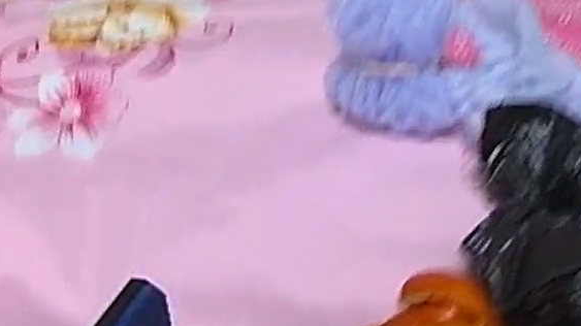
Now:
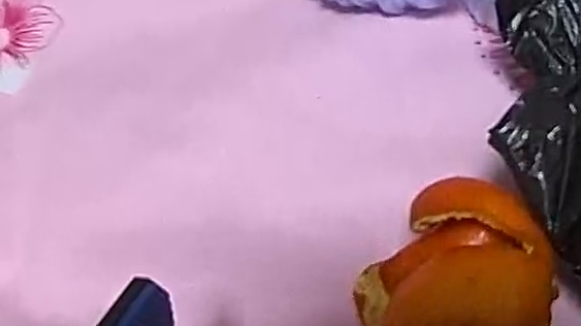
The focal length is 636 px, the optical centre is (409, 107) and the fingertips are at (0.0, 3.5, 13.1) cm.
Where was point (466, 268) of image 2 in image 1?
out of view
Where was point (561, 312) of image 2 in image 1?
out of view
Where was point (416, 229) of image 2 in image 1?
[403, 304]
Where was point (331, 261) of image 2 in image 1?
[338, 321]
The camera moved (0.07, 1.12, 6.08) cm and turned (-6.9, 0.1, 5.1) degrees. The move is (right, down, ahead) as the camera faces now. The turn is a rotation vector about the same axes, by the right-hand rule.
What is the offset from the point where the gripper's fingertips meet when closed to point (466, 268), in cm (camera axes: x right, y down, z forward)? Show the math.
Match in image 1: out of view, so can't triangulate
Depth by eye: about 12.6 cm
Right of the camera = (x - centre x) * depth / focal length = (466 - 409) * 12.6 / 636 = 1.1 cm
Down from the camera = (y - centre y) * depth / focal length = (268 - 107) * 12.6 / 636 = 3.2 cm
From the fingertips = (right, down, depth) - fingertips = (1.1, 3.2, 12.6) - (0.0, 3.5, 13.1) = (1.1, -0.3, -0.5) cm
If I closed now, would that point be between the fingertips? yes
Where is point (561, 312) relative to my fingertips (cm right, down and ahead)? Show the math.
Match in image 1: out of view, so can't triangulate
Depth by eye: about 14.4 cm
Right of the camera: about 3.7 cm
Down from the camera: about 4.9 cm
From the fingertips = (right, down, depth) - fingertips = (3.7, 4.9, 14.4) - (0.0, 3.5, 13.1) = (3.7, 1.4, 1.3) cm
If I closed now, would that point be between the fingertips? maybe
